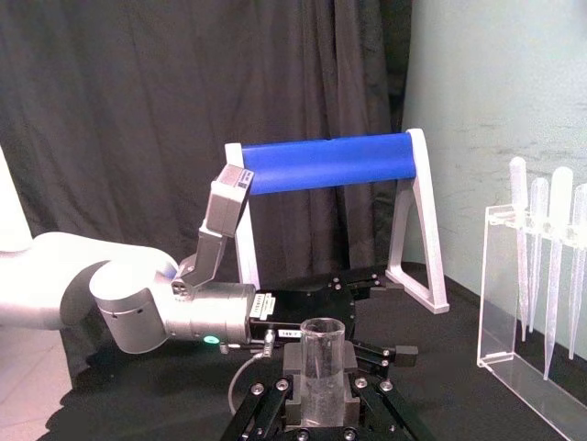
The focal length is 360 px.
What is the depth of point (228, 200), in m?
0.253
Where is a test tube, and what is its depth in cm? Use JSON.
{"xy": [322, 361], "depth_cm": 14.2}
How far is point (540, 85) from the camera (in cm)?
73.4
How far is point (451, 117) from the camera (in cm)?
104.3
